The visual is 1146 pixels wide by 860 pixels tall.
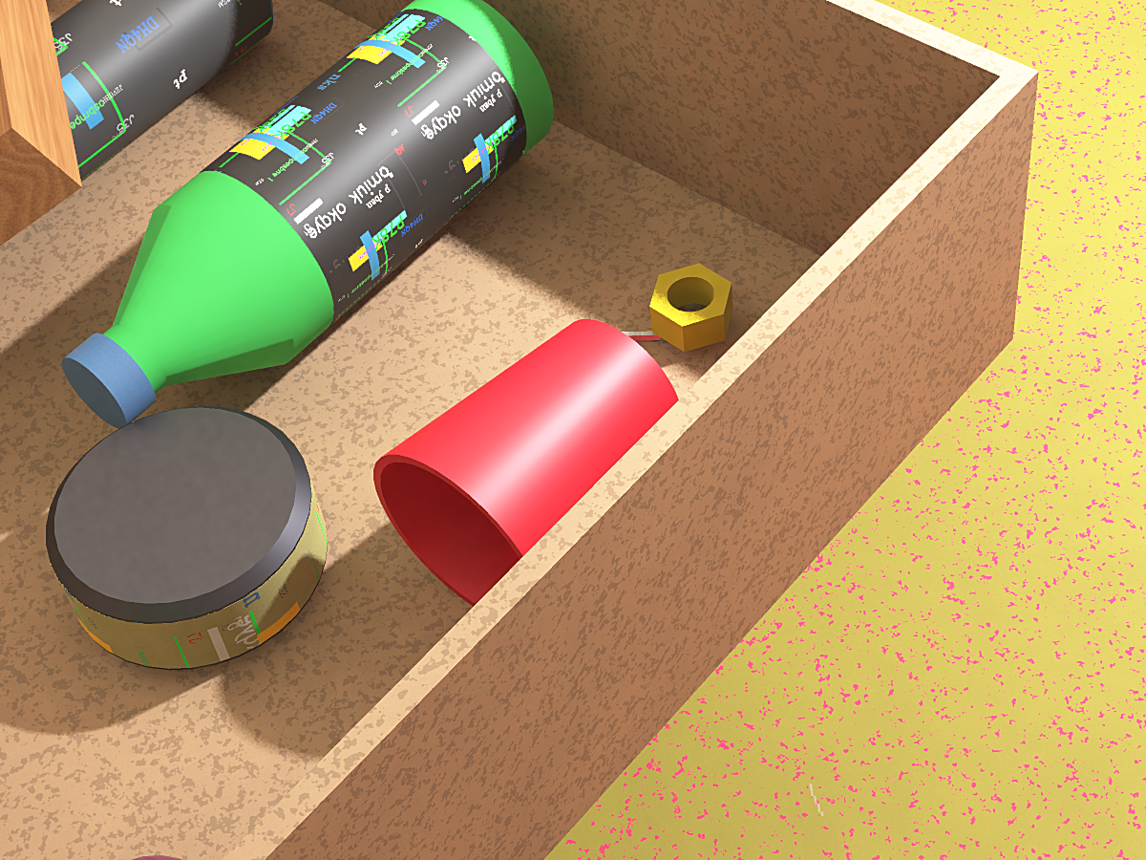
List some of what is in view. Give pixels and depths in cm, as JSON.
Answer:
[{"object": "nut", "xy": [691, 291], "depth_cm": 72.0}, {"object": "bottle", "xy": [318, 204], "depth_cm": 68.7}]

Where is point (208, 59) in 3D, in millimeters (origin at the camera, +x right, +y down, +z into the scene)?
(-141, -143, 802)

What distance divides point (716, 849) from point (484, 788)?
0.281ft

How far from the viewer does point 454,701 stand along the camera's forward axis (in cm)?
51.2

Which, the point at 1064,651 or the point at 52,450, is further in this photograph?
the point at 52,450

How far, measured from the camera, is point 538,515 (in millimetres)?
607

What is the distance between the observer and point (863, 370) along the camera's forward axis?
61.8 centimetres

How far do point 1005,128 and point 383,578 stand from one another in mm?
240

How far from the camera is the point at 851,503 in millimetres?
661

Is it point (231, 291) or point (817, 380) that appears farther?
point (231, 291)

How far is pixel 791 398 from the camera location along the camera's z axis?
58.6cm

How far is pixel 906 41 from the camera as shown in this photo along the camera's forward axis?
63.3 centimetres

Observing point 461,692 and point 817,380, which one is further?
point 817,380

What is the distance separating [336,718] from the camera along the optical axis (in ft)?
2.086

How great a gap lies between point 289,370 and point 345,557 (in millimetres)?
87

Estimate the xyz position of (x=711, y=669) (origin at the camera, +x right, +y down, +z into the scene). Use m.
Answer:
(0.043, 0.073, 0.634)

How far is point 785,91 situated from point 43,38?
264mm

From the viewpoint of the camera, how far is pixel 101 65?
77.2 centimetres
